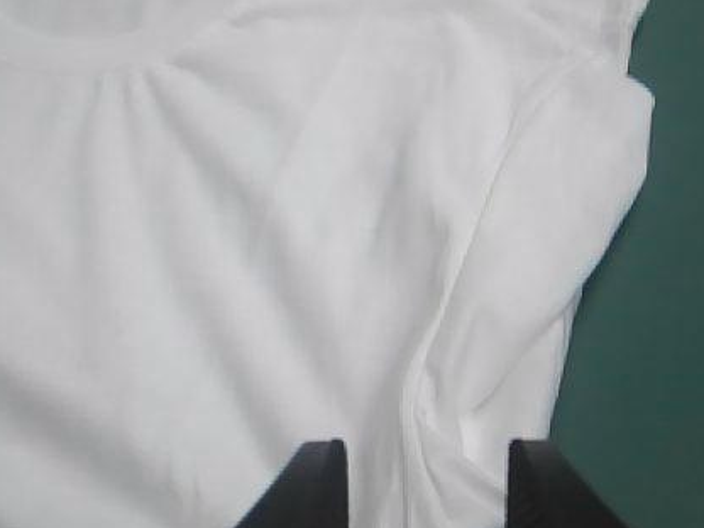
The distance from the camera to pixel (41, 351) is 0.338 meters.
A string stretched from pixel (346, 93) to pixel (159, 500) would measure 0.191 meters.
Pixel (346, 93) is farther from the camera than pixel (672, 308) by 0.068 meters.
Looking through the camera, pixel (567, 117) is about 0.361 meters away.
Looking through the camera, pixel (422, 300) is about 0.325 meters away.
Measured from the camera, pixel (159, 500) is 0.301 meters away.
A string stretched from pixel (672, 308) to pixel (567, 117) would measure 0.098 meters.
